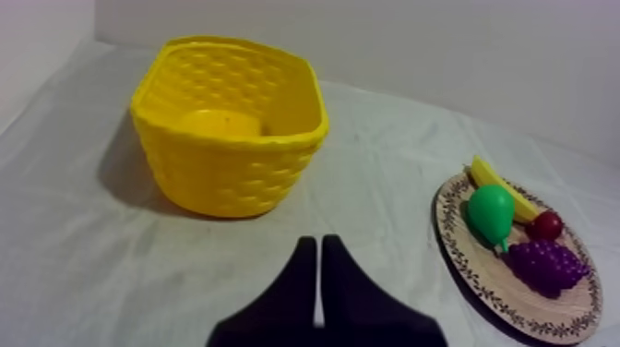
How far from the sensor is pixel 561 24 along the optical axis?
62.7 cm

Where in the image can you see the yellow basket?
(232, 125)

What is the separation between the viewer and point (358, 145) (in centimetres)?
54.1

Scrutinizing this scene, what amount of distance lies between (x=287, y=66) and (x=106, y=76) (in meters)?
0.318

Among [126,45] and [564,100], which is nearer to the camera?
[126,45]

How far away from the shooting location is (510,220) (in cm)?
42.8

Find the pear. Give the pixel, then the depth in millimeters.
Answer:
(490, 210), 429 millimeters

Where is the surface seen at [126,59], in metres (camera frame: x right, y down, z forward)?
(-0.339, -0.217, 0.574)

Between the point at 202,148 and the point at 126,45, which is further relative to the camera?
the point at 126,45

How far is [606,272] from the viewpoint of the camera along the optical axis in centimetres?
45.7

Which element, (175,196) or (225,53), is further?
(225,53)

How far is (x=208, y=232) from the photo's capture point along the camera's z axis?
13.54 inches

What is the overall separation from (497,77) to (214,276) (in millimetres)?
723

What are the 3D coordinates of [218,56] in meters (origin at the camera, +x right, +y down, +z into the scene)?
(-0.125, -0.164, 0.459)

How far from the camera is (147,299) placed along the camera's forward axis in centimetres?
26.9

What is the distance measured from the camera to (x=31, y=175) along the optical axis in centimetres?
32.2

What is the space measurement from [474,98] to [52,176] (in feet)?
2.637

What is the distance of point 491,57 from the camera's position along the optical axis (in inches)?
26.75

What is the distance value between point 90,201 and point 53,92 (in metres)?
0.263
